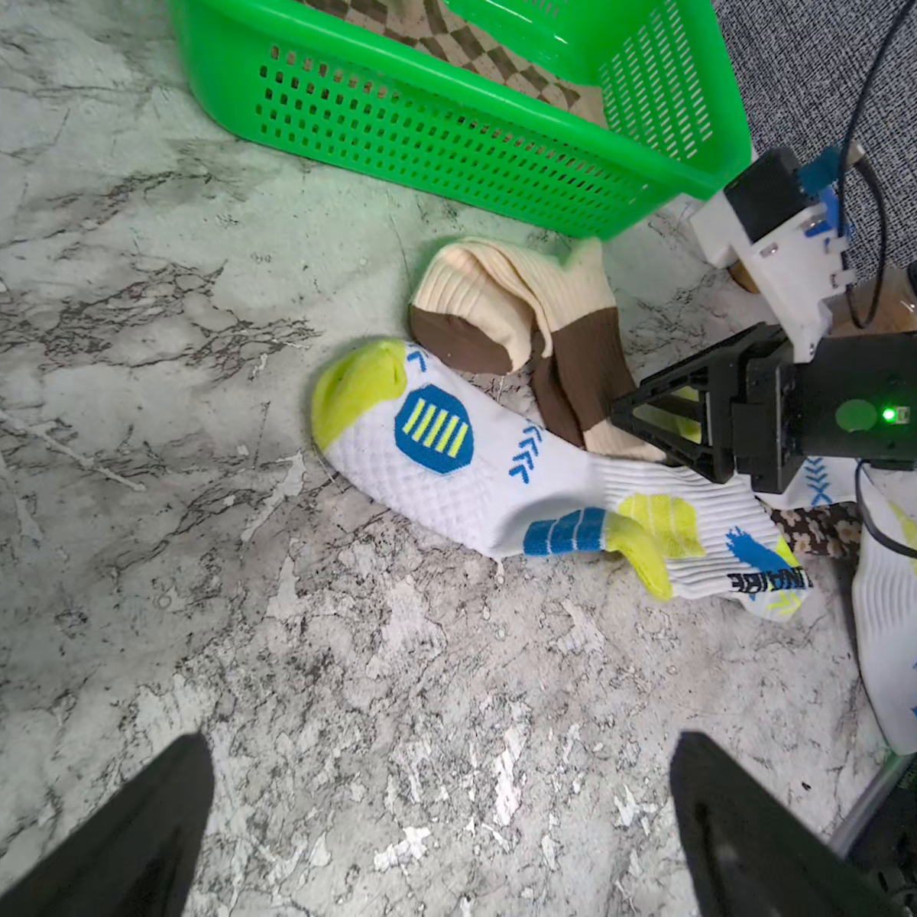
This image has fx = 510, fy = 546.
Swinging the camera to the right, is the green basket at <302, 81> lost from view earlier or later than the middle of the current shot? Earlier.
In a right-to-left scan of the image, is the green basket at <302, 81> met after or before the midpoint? After.
